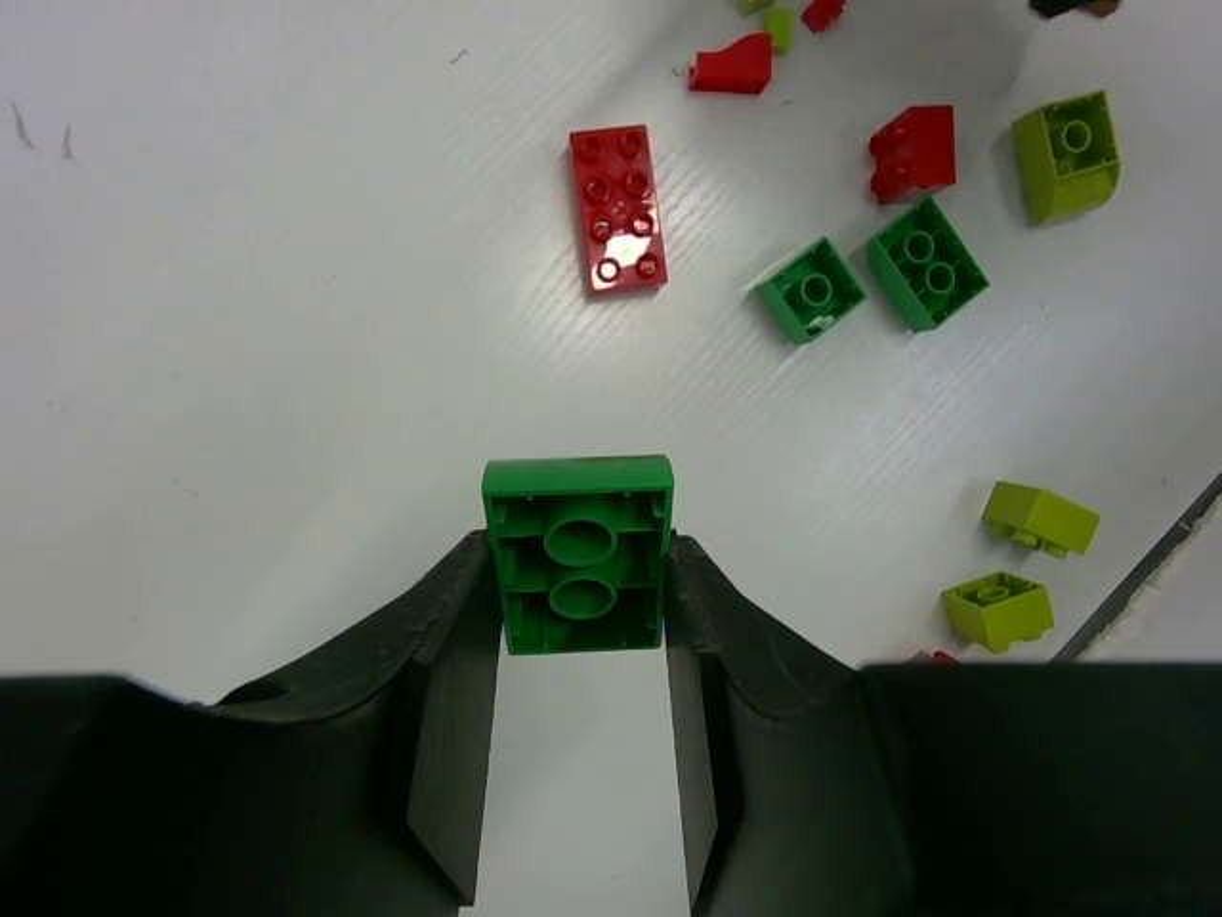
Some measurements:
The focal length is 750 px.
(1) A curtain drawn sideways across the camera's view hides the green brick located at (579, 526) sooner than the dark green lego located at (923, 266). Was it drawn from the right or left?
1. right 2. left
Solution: 2. left
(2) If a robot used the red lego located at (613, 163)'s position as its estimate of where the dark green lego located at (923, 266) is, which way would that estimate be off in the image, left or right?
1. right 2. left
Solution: 2. left
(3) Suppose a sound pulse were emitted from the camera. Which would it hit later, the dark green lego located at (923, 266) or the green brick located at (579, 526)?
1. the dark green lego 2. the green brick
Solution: 1. the dark green lego
